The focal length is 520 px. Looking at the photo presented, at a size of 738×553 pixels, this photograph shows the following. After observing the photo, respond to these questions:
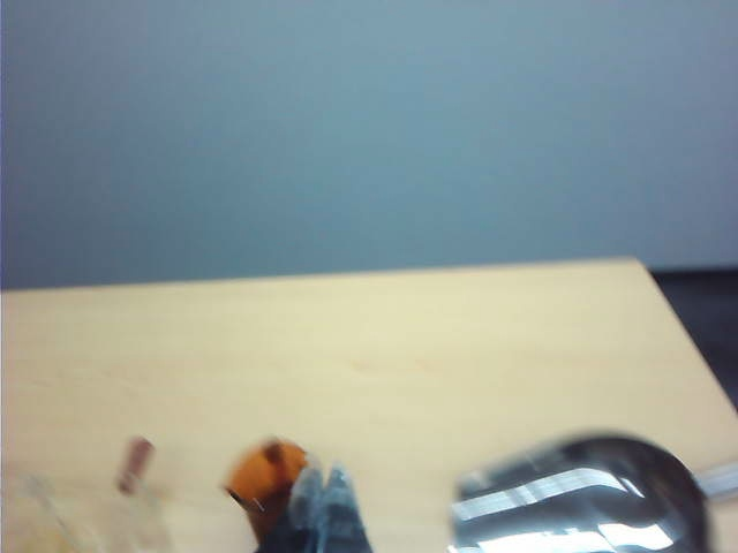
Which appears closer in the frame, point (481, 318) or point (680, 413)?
point (680, 413)

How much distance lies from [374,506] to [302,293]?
0.35 m

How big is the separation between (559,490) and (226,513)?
0.27 metres

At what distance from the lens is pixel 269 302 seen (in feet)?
2.35

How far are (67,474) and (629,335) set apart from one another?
1.906 feet

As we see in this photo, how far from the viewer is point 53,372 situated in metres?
0.64

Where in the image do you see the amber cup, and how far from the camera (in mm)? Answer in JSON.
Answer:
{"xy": [263, 475], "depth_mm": 411}

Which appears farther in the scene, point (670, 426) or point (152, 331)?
point (152, 331)

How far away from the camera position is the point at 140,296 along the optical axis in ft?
2.53

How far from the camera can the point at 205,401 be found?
0.56m

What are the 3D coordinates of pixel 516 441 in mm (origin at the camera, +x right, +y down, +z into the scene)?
(124, 148, 464)

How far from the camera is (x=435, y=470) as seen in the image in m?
0.45

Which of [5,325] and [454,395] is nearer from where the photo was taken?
[454,395]

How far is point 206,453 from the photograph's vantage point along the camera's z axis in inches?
19.55

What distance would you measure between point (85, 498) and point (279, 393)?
194 millimetres

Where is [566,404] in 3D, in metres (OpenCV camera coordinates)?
(0.179, 0.122, 0.493)

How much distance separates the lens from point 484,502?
0.39 m

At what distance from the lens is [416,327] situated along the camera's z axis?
2.054ft
